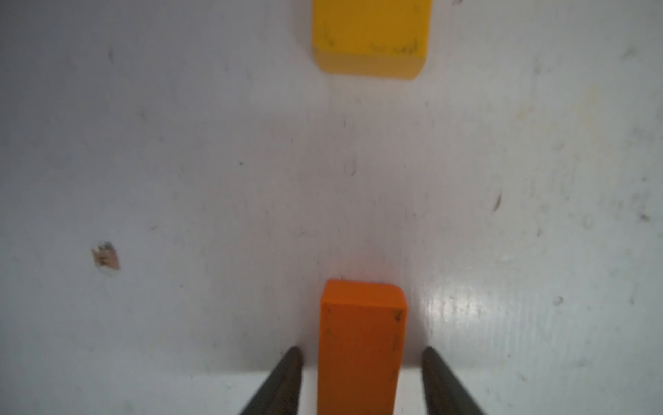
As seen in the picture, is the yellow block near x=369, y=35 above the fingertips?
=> Yes.
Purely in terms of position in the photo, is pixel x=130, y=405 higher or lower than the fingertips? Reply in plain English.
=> Pixel x=130, y=405 is lower in the photo.
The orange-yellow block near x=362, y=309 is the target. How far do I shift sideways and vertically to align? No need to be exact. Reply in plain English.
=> For a straight-on approach to the orange-yellow block near x=362, y=309, shift the end effector 4 mm right and 34 mm up.
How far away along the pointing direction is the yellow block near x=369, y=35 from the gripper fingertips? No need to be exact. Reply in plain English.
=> For the fingertips to be even with the yellow block near x=369, y=35, the arm must advance 10 mm.
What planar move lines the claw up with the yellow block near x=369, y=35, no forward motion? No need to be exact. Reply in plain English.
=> Pointing the fingers straight at the yellow block near x=369, y=35 calls for a shift of 5 mm right and 101 mm up.
